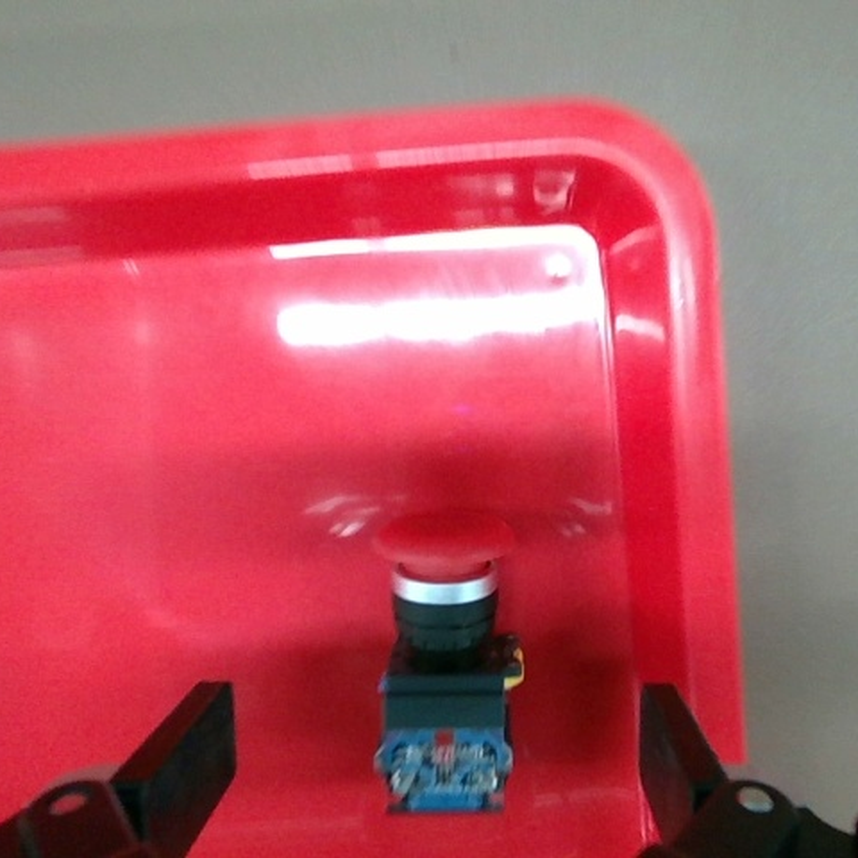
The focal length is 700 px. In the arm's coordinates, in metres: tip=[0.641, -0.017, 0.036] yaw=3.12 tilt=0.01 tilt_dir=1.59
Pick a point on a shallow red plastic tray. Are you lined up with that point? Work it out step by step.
Shallow red plastic tray: at (210, 353)
Spot straight below the gripper: (443, 667)
Gap right in the picture ≈ -0.068 m
Gap up in the picture ≈ 0.085 m
Picture right, in the arm's axes = (cos(yaw), sin(yaw)) = (cos(3.12), sin(3.12)) = (-1.000, 0.022)
Picture up, in the arm's axes = (-sin(yaw), cos(yaw)) = (-0.022, -1.000)
Move = gap right × picture right + gap up × picture up = -0.068 × (-1.000, 0.022) + 0.085 × (-0.022, -1.000) = (0.066, -0.086) m
Target = tip + move = (0.641, -0.017) + (0.066, -0.086) = (0.707, -0.103) m
Length of the move = √(0.066² + (-0.086)²) = 0.108 m
Lined up (within 0.02 m)? 0.108 ≥ 0.02, so no
